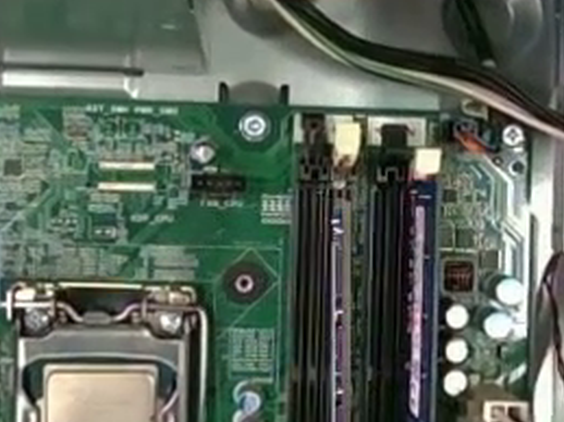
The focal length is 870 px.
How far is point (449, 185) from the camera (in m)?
0.242
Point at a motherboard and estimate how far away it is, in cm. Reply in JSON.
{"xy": [25, 357], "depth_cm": 22.7}
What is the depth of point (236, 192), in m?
0.233
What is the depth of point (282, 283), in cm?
23.9
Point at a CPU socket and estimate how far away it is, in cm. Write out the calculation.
Pixel: (107, 351)
Opposite edges: (18, 413), (192, 413)
Size in pixels = 192 - 18 = 174 px
Real size ~ 4.6 cm
Depth = focal length * real size / size in pixels = 870 * 4.6 / 174 = 23.0 cm
